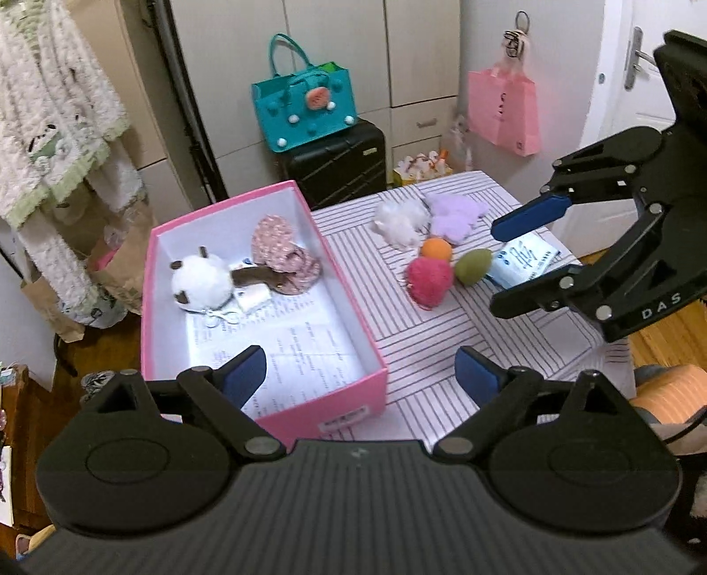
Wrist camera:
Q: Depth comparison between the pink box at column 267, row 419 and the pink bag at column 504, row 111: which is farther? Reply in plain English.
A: Of the pink box at column 267, row 419 and the pink bag at column 504, row 111, the more remote from the camera is the pink bag.
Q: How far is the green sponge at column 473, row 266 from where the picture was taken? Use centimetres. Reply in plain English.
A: In camera coordinates, the green sponge at column 473, row 266 has a depth of 39.9 centimeters.
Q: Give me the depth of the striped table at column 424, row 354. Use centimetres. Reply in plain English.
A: The camera sees the striped table at column 424, row 354 at a depth of 36.0 centimeters.
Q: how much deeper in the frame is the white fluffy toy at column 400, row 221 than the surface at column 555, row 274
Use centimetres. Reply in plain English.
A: The distance from the camera to the white fluffy toy at column 400, row 221 exceeds that to the surface at column 555, row 274 by 31.4 centimeters.
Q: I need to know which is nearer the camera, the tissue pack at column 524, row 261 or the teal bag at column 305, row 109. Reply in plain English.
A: Comparing how far the tissue pack at column 524, row 261 and the teal bag at column 305, row 109 are from the camera, the nearer is the tissue pack.
